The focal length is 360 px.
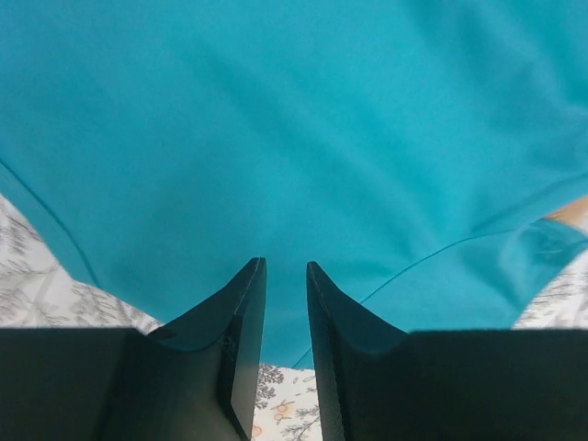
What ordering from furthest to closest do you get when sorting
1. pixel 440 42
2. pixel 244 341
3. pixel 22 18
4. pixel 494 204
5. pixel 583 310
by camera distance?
pixel 583 310, pixel 494 204, pixel 440 42, pixel 22 18, pixel 244 341

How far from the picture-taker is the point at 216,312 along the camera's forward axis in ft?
0.291

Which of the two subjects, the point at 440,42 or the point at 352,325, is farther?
the point at 440,42

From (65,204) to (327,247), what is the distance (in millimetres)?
137

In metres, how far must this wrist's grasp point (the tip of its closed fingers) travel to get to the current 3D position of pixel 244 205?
0.051

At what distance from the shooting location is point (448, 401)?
0.095ft

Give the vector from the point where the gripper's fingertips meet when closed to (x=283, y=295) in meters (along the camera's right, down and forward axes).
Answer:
(-0.001, 0.024, 0.065)

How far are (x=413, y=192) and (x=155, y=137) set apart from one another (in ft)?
0.443

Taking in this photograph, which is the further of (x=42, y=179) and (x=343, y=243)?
(x=343, y=243)

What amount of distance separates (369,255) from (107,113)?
0.154m

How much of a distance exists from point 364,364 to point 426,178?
6.64 inches

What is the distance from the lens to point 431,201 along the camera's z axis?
0.199 metres

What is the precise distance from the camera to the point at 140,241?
0.188 m

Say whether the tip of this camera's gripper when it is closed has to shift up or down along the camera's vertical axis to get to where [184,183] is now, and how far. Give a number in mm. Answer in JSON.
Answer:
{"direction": "up", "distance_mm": 38}

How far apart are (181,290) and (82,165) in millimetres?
83

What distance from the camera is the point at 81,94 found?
0.156 metres

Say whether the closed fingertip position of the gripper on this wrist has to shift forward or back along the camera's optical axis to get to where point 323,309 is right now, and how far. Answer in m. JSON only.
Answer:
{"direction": "back", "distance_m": 0.058}

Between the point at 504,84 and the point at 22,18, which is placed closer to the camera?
the point at 22,18

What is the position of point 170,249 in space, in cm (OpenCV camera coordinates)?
(-6.2, 1.4, 19.3)

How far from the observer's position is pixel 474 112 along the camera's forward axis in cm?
18.0

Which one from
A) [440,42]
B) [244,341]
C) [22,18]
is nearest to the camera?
[244,341]

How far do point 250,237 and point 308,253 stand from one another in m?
0.034

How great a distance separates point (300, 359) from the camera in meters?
0.237

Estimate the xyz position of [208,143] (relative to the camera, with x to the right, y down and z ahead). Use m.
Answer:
(-0.037, -0.038, 0.171)

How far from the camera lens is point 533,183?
0.200 meters

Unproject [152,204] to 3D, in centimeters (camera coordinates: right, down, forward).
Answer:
(-6.7, -1.0, 18.1)

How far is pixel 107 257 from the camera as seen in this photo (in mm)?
190
